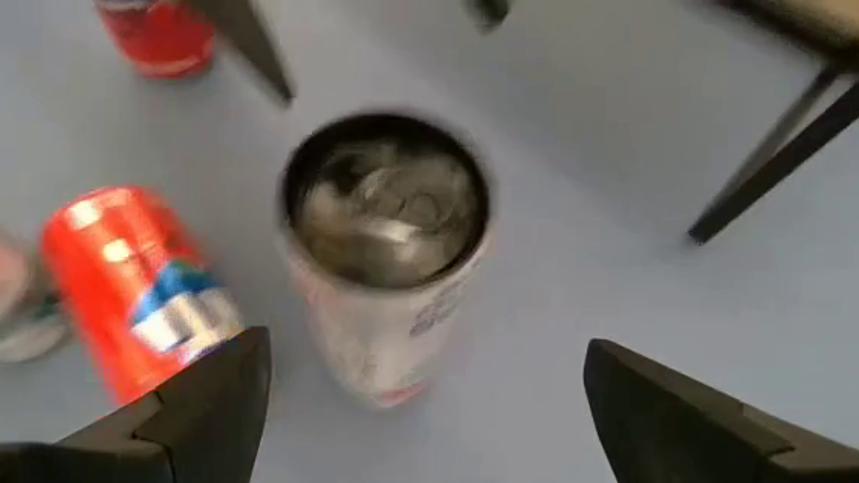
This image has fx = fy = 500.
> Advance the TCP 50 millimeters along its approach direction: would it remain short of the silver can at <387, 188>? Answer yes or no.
no
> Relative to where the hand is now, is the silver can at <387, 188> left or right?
Left, I think.
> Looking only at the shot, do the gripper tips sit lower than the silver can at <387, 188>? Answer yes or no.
Yes.
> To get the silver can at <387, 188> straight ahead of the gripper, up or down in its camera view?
Shift up, then it points at the silver can at <387, 188>.
